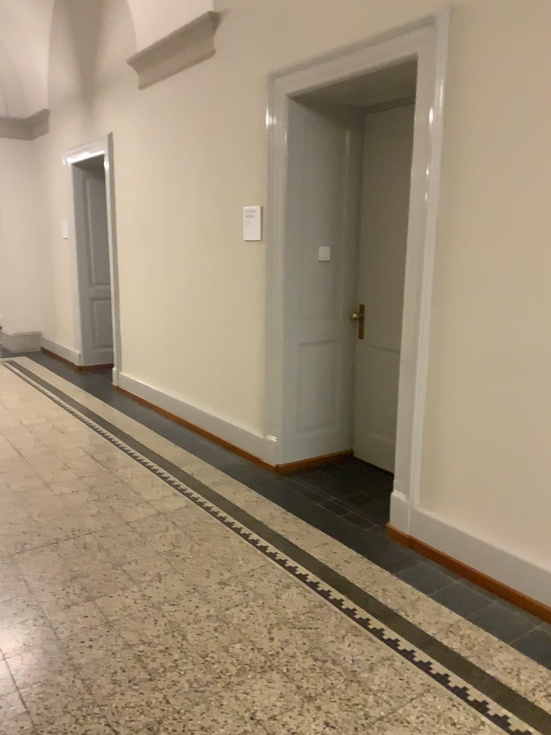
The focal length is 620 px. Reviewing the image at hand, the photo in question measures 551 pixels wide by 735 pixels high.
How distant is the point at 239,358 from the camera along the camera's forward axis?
441cm

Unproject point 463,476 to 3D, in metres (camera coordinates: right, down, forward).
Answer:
(0.87, 0.50, 2.90)

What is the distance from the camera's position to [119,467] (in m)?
4.18

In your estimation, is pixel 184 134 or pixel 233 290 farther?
pixel 184 134

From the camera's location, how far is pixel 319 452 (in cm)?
430

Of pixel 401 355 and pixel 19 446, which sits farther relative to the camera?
pixel 19 446

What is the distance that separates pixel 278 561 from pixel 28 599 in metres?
1.12

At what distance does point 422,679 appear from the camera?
2.22 m

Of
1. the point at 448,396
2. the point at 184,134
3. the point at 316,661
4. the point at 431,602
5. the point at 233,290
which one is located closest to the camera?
the point at 316,661

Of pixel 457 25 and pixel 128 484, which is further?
pixel 128 484

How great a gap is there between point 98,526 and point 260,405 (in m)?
1.32

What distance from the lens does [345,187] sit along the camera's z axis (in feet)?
13.3

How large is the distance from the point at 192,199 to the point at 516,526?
10.8 feet

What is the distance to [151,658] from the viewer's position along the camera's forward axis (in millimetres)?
2311

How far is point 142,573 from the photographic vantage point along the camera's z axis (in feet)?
9.47

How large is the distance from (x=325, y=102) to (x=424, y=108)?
1132 mm

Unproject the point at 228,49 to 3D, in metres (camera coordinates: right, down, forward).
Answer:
(-0.32, -2.15, 4.19)

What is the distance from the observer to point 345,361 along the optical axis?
4278mm

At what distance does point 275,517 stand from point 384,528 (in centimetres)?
60

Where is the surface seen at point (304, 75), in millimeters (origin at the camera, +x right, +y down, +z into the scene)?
(163, -1639, 3482)

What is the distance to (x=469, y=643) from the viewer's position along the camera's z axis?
2.41 meters

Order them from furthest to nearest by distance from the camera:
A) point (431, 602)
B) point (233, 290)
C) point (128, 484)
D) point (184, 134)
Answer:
point (184, 134) → point (233, 290) → point (128, 484) → point (431, 602)

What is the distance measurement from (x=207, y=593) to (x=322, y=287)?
6.97 feet
